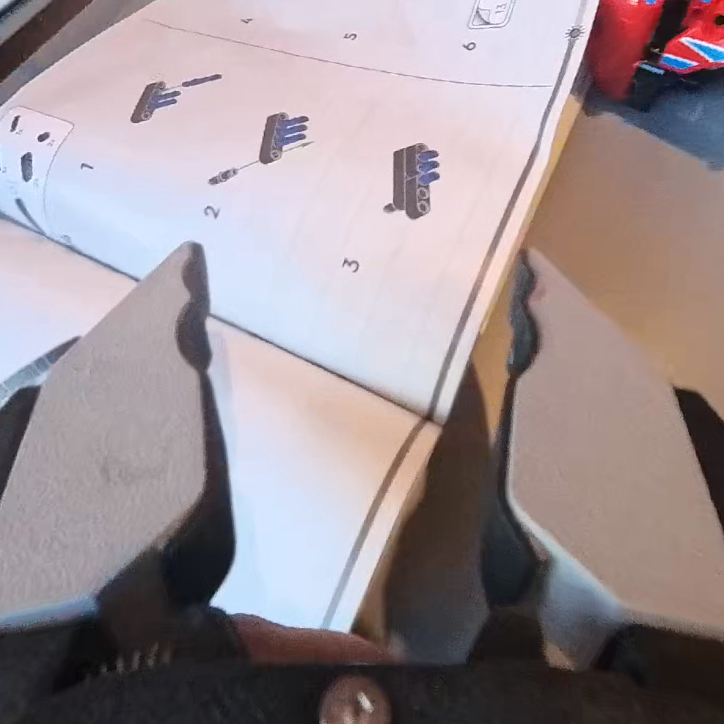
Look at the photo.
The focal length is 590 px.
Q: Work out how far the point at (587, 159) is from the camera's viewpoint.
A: 223 mm
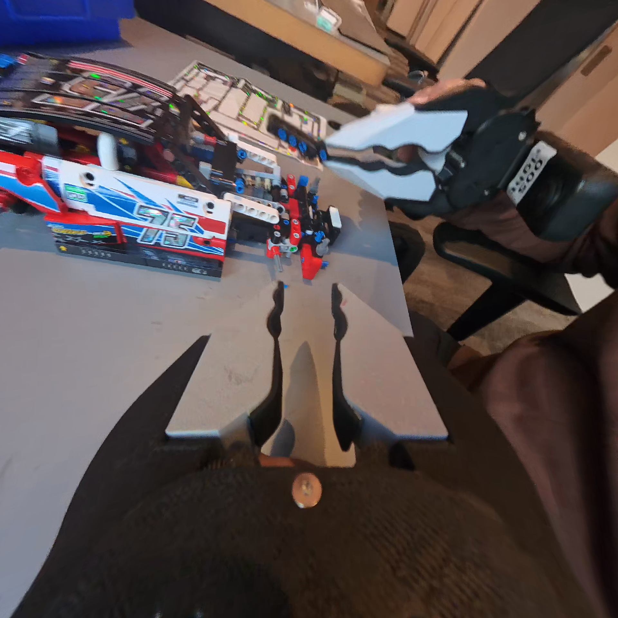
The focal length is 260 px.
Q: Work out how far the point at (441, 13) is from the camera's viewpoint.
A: 4630 mm
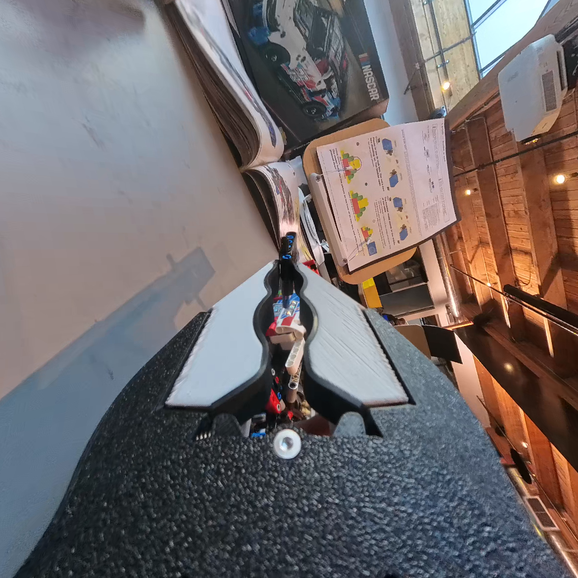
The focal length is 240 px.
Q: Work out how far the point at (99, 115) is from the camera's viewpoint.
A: 140 mm
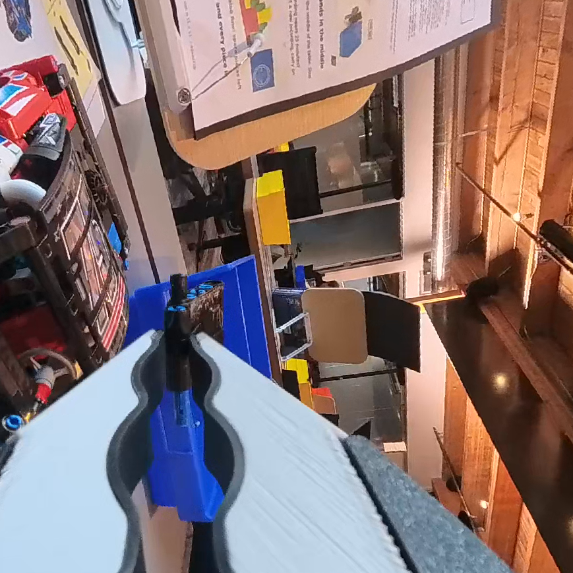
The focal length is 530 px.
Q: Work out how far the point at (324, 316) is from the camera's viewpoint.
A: 2150 mm
